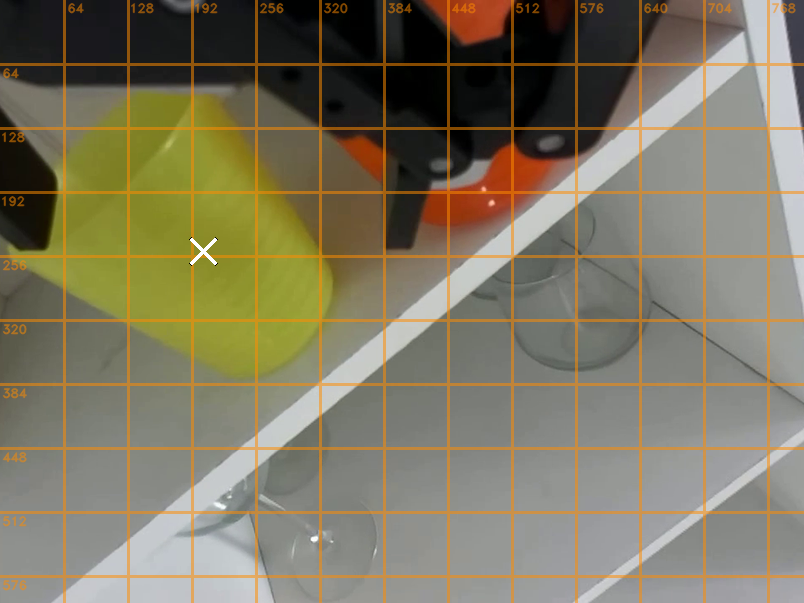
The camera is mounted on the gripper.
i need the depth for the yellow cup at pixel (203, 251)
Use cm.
17.5 centimeters
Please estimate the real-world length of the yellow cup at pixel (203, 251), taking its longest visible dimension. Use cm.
9.6 centimeters
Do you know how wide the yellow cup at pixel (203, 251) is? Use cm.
6.7 centimeters
